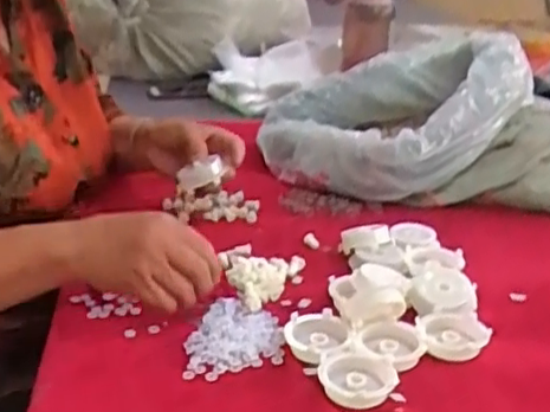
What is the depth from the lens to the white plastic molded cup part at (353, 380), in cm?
56.9
